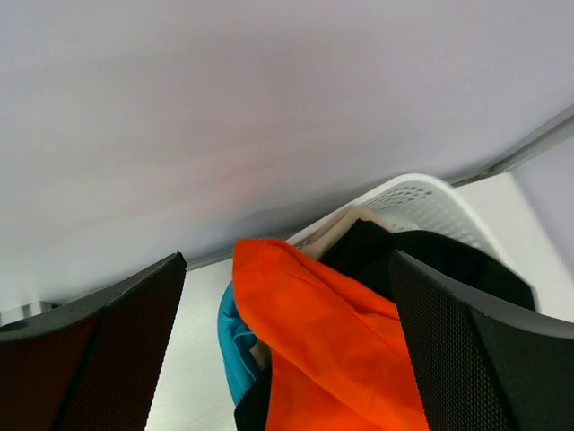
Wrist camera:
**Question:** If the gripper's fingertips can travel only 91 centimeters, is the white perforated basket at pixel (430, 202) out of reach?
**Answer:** no

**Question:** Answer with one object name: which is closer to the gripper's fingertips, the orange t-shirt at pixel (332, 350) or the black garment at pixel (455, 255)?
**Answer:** orange t-shirt

